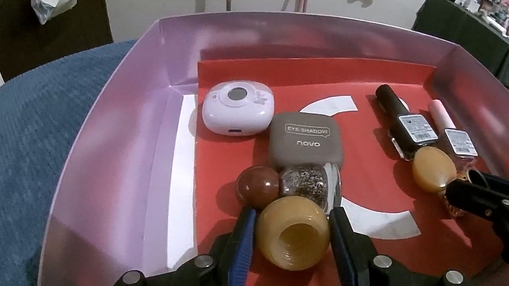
[request] If the image is read out row by row starting from the top, is the amber cap seen at x=293, y=238 reached after the brown ball?
[reply] yes
[request] Rejecting the object shown lower in the frame, which of the amber cap seen at x=293, y=238 or the brown ball would be chosen?
[reply] the brown ball
